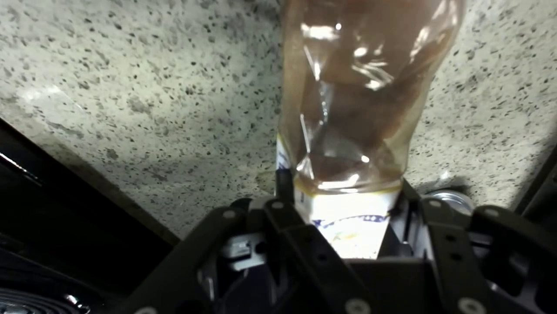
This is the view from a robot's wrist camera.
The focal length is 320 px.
1. Which lies at the greater depth: the spot at <510, 89> or the spot at <474, 34>?
spot at <510, 89>
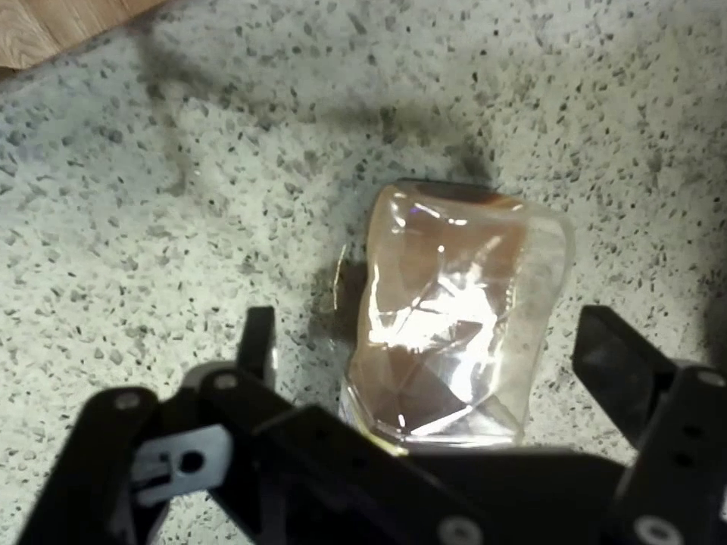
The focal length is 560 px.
2. Which lies at the greater depth: the spot at <532, 207> or the spot at <79, 26>?
spot at <79, 26>
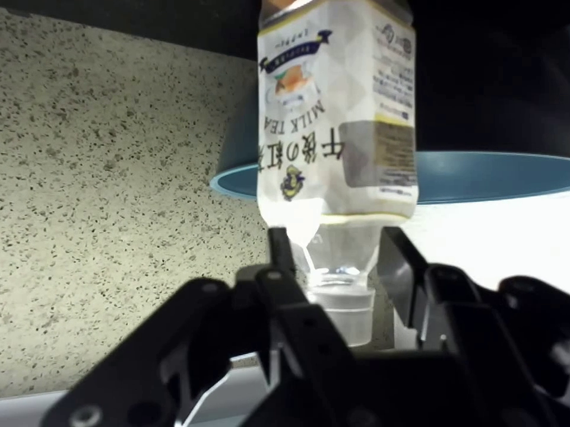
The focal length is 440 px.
3. Which lies at the greater depth: the spot at <262, 298> or the spot at <18, 104>?
spot at <18, 104>
